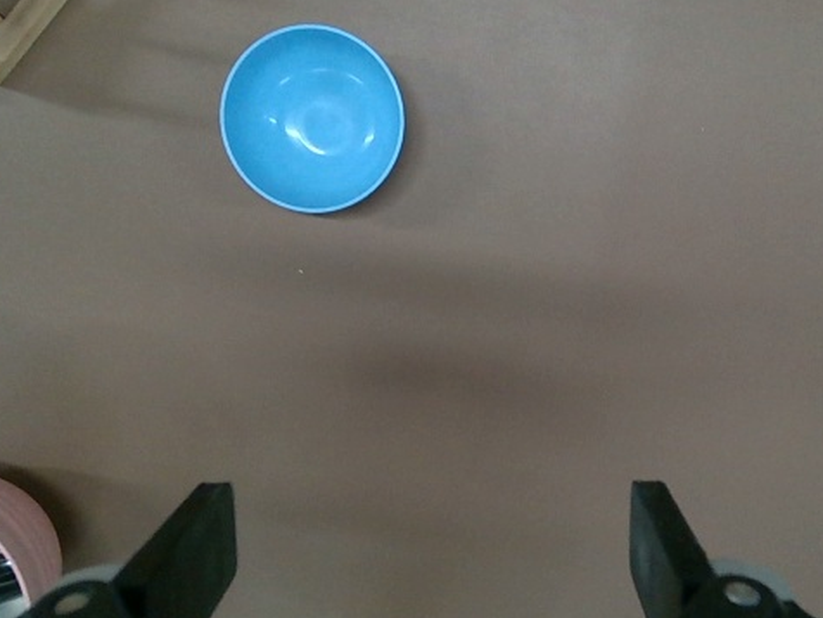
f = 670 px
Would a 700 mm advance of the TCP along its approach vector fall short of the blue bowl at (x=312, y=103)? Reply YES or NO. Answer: NO.
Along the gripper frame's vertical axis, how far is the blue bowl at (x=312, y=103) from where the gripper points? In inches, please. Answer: Up 5.4 in.
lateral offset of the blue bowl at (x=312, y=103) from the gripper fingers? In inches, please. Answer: Left 4.7 in.
